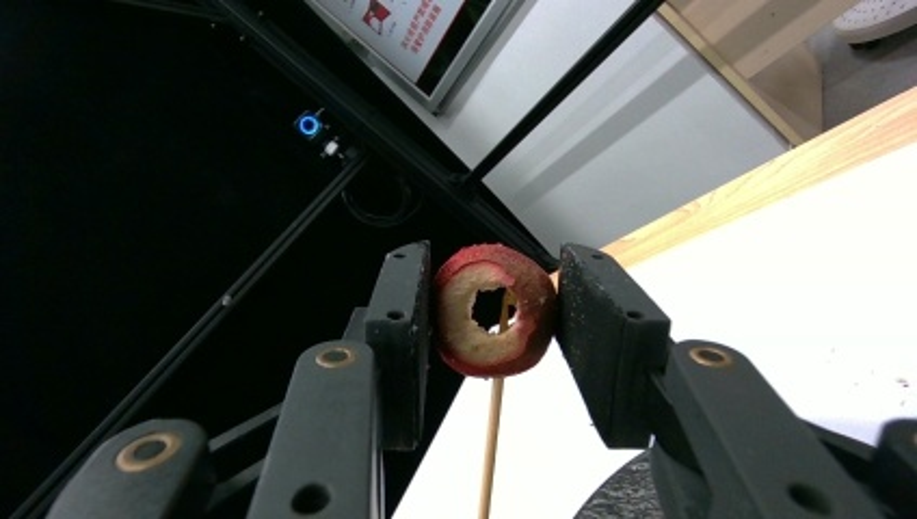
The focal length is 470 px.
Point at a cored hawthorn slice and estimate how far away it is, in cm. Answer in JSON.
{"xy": [485, 267], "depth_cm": 10.8}
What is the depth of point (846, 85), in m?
1.466
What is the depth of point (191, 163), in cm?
130.1
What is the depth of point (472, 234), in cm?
162.1
